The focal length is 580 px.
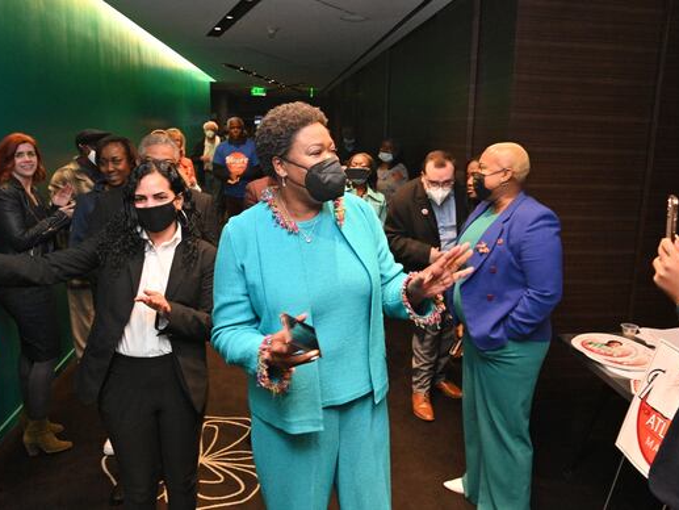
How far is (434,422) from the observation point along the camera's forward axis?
376 centimetres

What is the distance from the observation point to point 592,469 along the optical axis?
3.21 meters

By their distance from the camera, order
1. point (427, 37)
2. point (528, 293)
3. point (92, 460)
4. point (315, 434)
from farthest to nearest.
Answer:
1. point (427, 37)
2. point (92, 460)
3. point (528, 293)
4. point (315, 434)

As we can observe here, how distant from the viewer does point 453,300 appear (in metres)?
2.81

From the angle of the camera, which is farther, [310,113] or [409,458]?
[409,458]

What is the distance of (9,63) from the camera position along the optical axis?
12.4ft

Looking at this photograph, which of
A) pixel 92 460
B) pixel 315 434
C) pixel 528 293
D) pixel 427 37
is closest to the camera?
pixel 315 434

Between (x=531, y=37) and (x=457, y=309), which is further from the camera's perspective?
(x=531, y=37)

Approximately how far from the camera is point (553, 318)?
3935mm

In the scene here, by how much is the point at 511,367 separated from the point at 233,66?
10.6 m

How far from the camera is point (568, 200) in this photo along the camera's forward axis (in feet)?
12.6

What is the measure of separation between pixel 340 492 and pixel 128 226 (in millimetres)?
1216

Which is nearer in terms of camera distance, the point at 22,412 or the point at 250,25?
the point at 22,412

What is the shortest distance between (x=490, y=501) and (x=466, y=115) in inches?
123

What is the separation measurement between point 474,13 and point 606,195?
1.75 meters

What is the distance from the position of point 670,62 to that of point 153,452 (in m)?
3.78

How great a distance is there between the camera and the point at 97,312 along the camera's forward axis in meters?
2.15

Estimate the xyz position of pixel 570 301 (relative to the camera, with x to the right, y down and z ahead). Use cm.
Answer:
(156, 31, 394)

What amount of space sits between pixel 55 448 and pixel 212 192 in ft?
15.7

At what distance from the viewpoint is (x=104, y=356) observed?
2068mm

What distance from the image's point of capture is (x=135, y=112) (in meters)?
7.41

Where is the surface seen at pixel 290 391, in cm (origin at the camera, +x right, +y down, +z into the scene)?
(-13, 36, 155)

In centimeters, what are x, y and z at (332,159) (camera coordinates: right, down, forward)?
(-2, -27, 166)
